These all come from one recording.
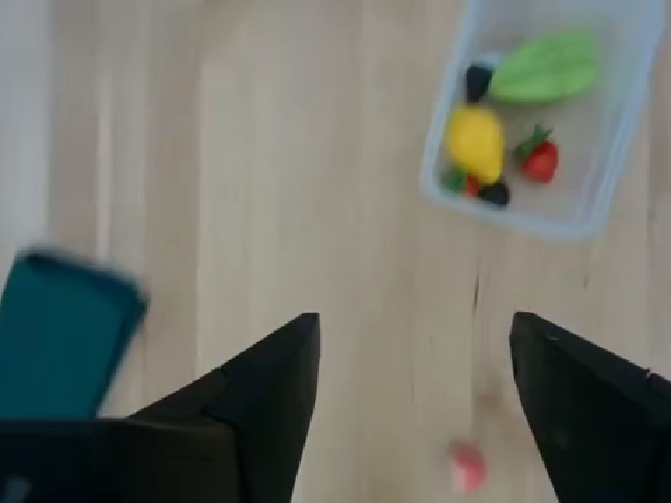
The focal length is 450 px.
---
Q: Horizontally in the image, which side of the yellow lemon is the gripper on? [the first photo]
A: left
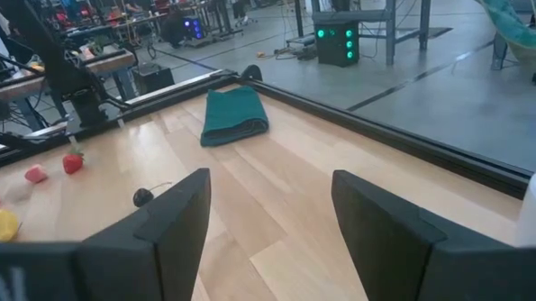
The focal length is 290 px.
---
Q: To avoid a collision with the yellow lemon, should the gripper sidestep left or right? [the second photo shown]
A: right
